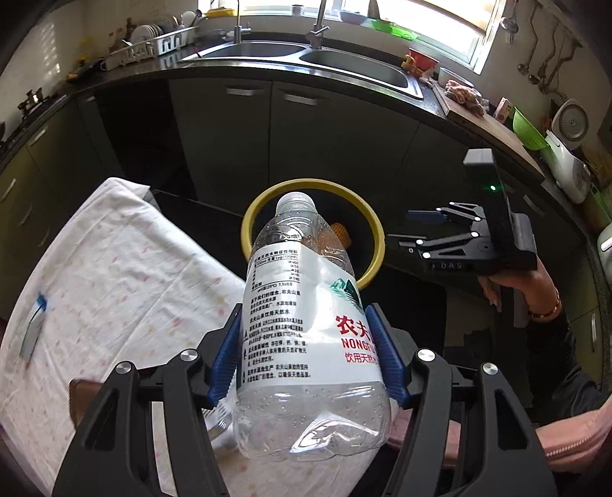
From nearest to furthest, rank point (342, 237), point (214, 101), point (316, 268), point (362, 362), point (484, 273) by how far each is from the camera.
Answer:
1. point (362, 362)
2. point (316, 268)
3. point (484, 273)
4. point (342, 237)
5. point (214, 101)

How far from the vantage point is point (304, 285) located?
0.299 feet

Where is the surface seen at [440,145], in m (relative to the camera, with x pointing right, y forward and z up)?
(0.361, 0.499, 0.282)

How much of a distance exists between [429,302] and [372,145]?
0.81 meters

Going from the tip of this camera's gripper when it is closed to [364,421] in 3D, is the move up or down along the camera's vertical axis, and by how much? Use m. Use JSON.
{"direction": "down", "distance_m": 0.021}

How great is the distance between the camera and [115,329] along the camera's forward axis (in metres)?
0.21

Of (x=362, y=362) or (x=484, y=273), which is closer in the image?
(x=362, y=362)

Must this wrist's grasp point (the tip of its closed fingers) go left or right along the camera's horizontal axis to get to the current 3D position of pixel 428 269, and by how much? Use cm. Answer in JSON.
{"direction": "right", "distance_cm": 11.7}

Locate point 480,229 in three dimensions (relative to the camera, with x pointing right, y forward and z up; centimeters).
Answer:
(18.3, 19.2, 2.3)

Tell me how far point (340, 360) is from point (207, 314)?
205mm

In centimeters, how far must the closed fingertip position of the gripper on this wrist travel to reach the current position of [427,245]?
15.2

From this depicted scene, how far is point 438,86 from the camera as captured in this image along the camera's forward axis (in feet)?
1.86

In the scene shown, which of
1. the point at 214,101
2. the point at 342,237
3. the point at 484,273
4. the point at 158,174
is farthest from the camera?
the point at 158,174

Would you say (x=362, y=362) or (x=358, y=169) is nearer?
(x=362, y=362)

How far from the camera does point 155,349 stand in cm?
20.7

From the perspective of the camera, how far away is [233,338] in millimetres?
90

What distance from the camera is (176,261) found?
26.3 cm

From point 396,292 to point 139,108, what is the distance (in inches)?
54.93

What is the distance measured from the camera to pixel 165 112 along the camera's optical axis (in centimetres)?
65.9

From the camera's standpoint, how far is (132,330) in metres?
0.21

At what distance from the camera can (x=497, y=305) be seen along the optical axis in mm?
198

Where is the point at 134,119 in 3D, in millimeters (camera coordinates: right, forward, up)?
(-745, 707, 583)

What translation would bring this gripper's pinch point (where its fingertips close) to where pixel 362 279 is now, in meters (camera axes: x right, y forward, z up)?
(0.085, 0.200, -0.005)

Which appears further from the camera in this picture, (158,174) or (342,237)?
(158,174)

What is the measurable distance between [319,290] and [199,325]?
0.20 metres

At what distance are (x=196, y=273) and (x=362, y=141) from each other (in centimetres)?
54.7

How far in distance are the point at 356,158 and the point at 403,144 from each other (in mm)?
148
